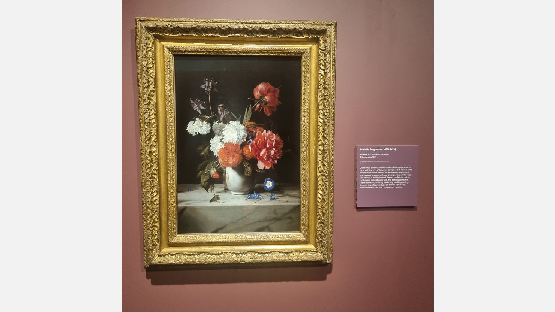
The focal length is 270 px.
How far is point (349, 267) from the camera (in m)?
0.812
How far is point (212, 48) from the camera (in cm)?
74.7
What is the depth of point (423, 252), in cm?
82.2
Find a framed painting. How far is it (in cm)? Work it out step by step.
Pixel: (236, 139)
Edges: (231, 22), (240, 261)
Span in the image = sqrt((240 - 231)**2 + (261 - 22)**2) = 239 px
Real span ~ 67.0 cm
Distance = focal length * real span / span in the image = 270 * 67.0 / 239 = 75.7 cm
